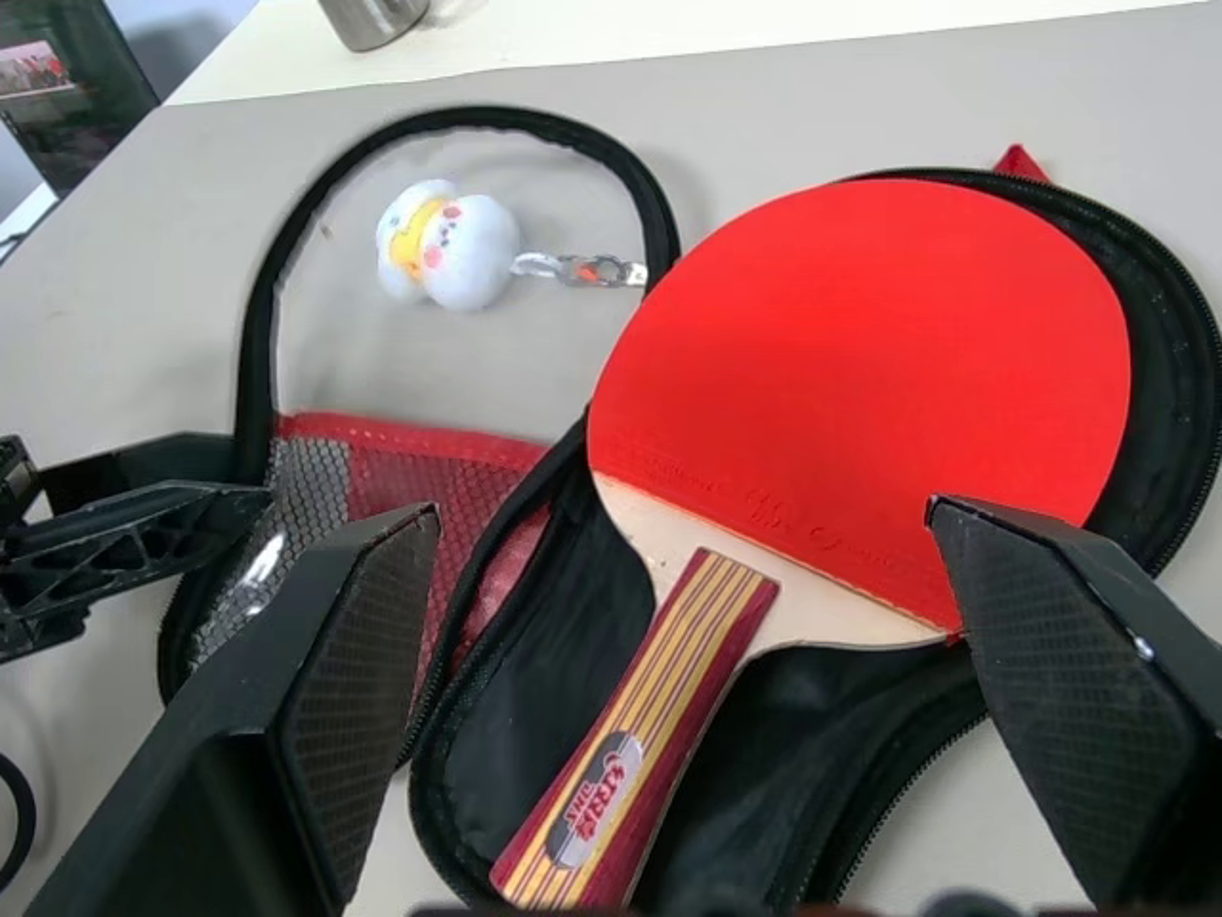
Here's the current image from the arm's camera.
Input: Exchanging the white plush charm at pixel (447, 247) with the table tennis paddle at pixel (728, 463), does the table tennis paddle at pixel (728, 463) travel toward the image's left or right side?
Output: left
Input: If you read the image row by row starting at the top edge, which of the white plush charm at pixel (447, 247) or the table tennis paddle at pixel (728, 463) comes up first?
Output: the white plush charm
Input: To get the table tennis paddle at pixel (728, 463) sliding toward the white plush charm at pixel (447, 247), which side of it do I hit, right or left, camera view?
Output: right
